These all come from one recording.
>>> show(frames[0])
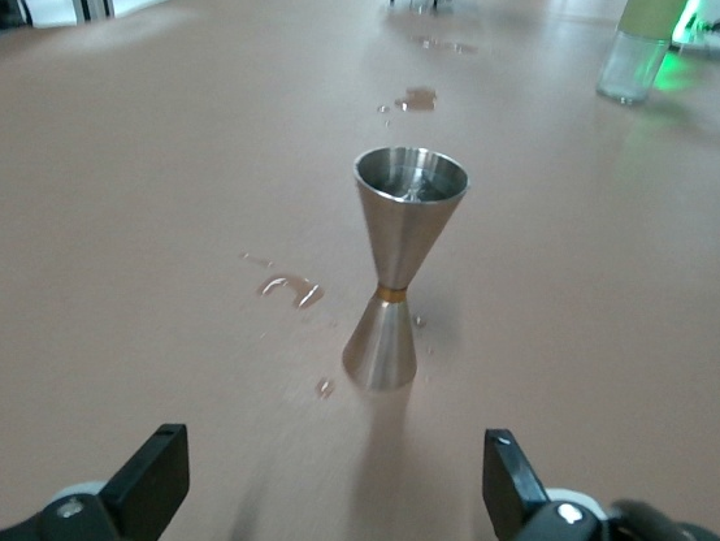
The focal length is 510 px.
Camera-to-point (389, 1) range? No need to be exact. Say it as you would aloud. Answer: One hundred eleven centimetres
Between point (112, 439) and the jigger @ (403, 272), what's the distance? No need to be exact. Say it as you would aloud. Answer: Fifteen centimetres
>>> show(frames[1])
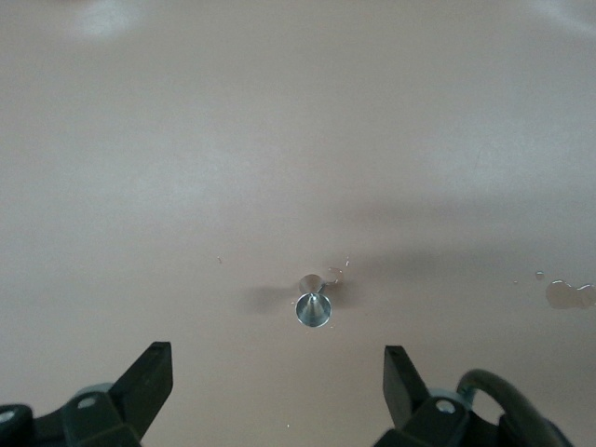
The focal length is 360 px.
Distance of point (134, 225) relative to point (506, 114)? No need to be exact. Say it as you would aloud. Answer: Sixty-two centimetres
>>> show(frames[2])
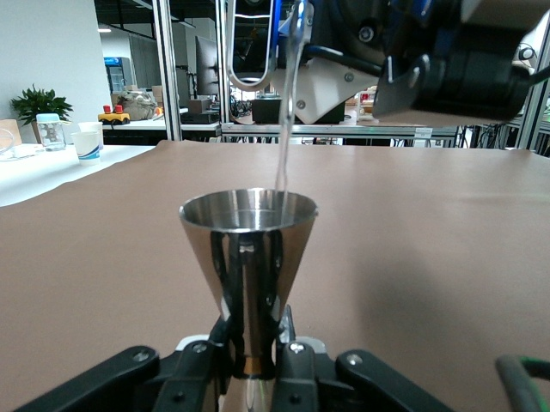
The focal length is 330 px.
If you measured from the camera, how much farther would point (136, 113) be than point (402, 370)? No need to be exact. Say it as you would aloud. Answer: One hundred seventy-three centimetres
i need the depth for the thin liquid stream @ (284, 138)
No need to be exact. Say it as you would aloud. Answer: Twenty-eight centimetres
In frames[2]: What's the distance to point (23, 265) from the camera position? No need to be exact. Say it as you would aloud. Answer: Thirty-nine centimetres
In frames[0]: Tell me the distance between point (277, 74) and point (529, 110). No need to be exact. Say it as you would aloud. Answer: Thirty-two centimetres
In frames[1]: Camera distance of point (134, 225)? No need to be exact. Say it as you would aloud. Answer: Fifty-nine centimetres
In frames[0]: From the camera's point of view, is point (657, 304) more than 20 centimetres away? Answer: Yes
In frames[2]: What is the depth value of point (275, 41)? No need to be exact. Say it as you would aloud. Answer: Twenty-three centimetres
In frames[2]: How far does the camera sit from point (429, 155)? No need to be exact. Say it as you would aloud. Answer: Ninety-seven centimetres
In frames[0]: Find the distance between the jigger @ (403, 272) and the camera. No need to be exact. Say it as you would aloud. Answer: Twenty-three centimetres
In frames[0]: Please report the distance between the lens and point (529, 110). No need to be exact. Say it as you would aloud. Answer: Sixty-three centimetres
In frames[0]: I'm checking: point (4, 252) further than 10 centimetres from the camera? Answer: Yes
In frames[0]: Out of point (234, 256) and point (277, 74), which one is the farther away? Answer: Point (277, 74)
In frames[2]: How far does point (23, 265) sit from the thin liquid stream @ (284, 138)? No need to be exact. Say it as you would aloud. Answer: Thirty-five centimetres
